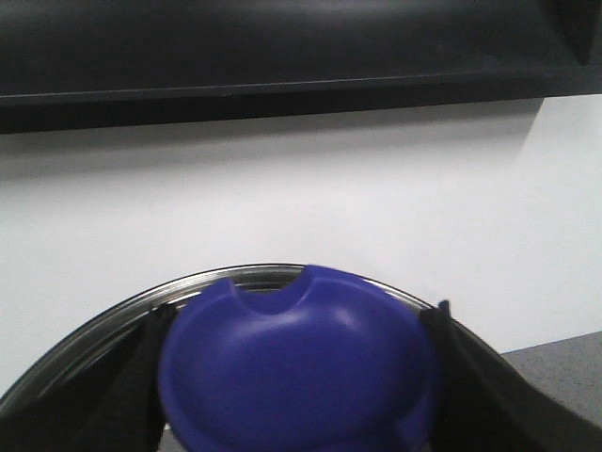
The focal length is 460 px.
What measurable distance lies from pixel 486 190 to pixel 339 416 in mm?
412

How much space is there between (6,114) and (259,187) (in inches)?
7.39

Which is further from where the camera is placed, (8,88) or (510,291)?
(510,291)

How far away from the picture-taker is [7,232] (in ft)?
1.150

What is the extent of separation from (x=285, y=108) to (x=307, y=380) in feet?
0.798

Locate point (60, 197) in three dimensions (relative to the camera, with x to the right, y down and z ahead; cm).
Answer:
(-18.2, -0.8, 35.3)

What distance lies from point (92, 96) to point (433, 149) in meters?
0.291

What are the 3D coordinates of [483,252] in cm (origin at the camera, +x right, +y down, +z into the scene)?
(18.9, 4.7, 48.5)

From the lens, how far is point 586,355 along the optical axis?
0.525m

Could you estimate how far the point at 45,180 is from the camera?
34.7cm

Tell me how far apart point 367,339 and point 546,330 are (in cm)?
53.1

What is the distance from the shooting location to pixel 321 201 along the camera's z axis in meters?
0.417

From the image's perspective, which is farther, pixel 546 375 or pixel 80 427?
pixel 546 375

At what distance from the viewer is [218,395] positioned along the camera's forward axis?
0.307 ft

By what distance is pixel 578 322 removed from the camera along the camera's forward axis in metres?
0.555

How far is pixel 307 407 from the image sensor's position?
95mm

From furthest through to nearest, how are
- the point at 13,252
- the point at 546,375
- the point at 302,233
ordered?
the point at 546,375 → the point at 302,233 → the point at 13,252

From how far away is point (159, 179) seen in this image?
0.370 metres

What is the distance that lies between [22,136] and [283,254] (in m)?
0.224

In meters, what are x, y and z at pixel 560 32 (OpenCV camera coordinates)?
(0.210, -0.142, 0.380)

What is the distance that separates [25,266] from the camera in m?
0.362

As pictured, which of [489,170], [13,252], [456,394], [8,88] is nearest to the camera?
[456,394]
